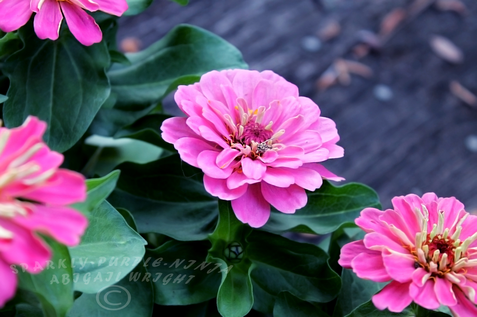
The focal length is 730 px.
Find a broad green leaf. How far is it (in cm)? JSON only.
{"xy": [172, 64], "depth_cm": 37.0}
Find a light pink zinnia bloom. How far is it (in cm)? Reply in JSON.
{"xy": [254, 141], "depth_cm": 29.7}
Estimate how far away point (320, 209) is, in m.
0.34
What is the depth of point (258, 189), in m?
0.29
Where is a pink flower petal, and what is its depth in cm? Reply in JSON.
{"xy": [56, 223], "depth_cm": 21.6}
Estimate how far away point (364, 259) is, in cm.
26.4
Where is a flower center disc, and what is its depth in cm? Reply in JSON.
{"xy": [254, 134], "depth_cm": 30.0}
